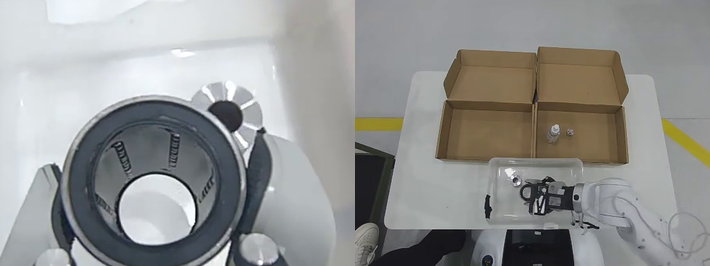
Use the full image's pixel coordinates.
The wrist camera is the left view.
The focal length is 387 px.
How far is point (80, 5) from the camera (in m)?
0.207
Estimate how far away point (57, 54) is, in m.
0.248
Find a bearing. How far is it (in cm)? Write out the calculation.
Position in the image: (97, 240)
Edges: (61, 187), (245, 187)
Span in the image = 245 − 61 = 184 px
Physical span ≈ 5.1 cm
Distance from the camera = focal length × physical span / span in the image = 387 × 5.1 / 184 = 10.7 cm
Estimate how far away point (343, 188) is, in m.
0.195
